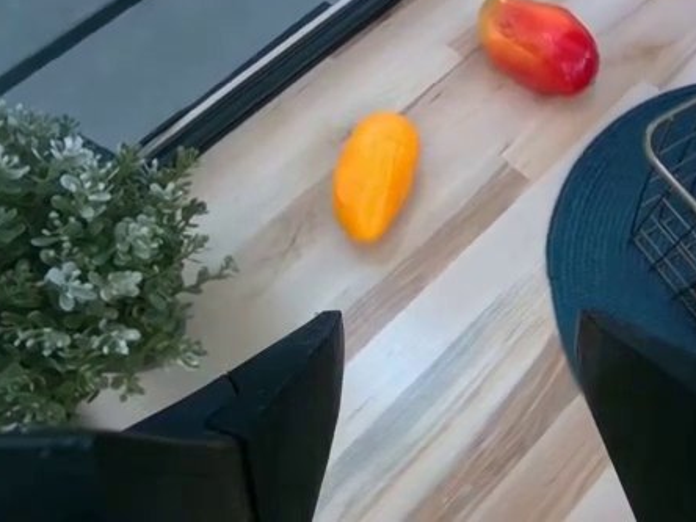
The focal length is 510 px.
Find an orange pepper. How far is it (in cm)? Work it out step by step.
Position in the image: (378, 162)
Edges: (337, 164), (410, 188)
Apparent span = √((410 − 337)² + (188 − 164)²) = 77 px
Physical span ≈ 5.8 cm
Distance = focal length × physical span / apparent span = 510 × 5.8 / 77 = 38.4 cm
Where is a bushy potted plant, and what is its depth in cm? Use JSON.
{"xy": [54, 240], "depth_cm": 22.6}
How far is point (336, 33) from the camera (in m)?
0.478
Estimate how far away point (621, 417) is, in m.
0.087
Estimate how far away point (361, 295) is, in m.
0.393
